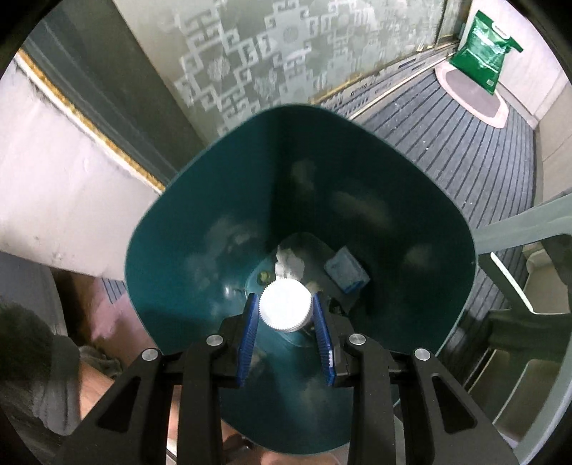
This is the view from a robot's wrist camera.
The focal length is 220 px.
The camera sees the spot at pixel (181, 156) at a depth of 22.6 cm.
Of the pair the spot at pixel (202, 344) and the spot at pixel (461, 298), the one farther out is the spot at pixel (461, 298).
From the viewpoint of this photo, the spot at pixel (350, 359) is 7.1 cm away.
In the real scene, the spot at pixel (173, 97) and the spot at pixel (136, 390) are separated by 24.1 cm, point to point.
